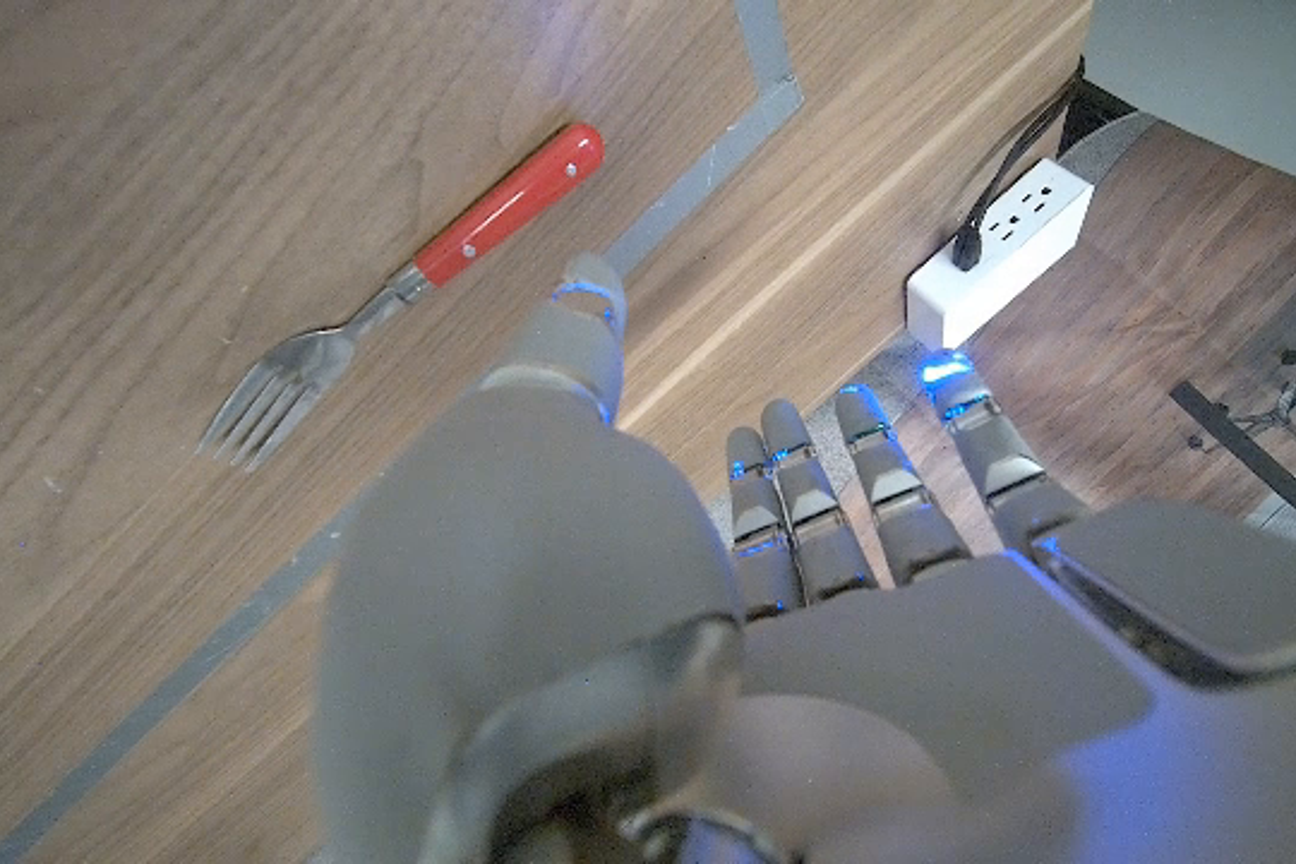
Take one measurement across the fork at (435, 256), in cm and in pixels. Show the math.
True span ≈ 19.7 cm
Opposite edges: (214, 451), (586, 125)
Span in the image = √((586 − 214)² + (451 − 125)²) = 495 px
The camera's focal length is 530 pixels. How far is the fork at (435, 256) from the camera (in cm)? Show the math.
Depth = focal length × true span ÷ span in the image = 530 × 19.7 ÷ 495 = 21.1 cm
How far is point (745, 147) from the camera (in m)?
0.265
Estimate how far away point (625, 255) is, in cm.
26.9
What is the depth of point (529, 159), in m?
0.213
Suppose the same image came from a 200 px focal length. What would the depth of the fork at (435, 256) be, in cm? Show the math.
Depth = focal length × true span ÷ span in the image = 200 × 19.7 ÷ 495 = 8.0 cm
